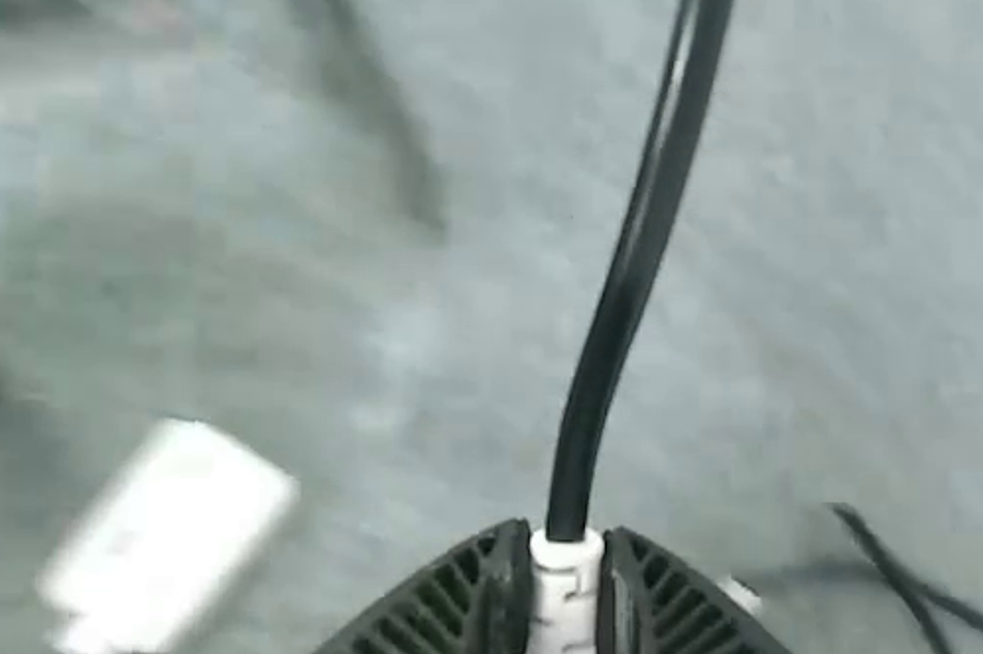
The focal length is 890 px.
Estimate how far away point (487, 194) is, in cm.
27.2
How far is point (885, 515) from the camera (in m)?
0.28
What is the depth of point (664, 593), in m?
0.11
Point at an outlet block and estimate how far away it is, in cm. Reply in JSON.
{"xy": [164, 526], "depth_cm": 22.3}
